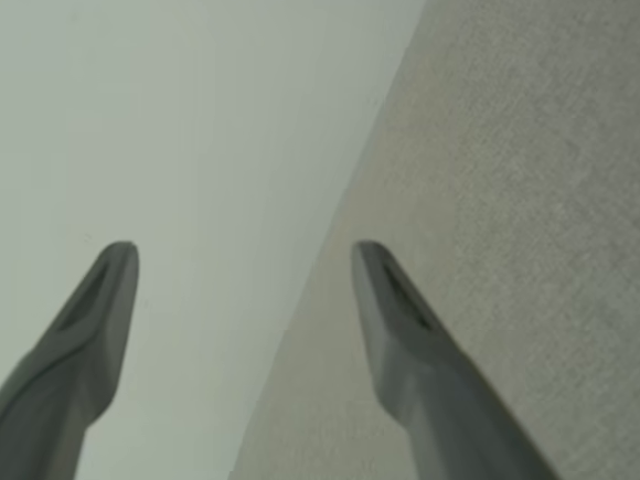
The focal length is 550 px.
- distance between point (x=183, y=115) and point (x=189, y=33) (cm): 9.6
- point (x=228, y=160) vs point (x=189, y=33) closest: point (x=189, y=33)
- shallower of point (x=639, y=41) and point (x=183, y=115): point (x=639, y=41)
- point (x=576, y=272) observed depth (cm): 20.0
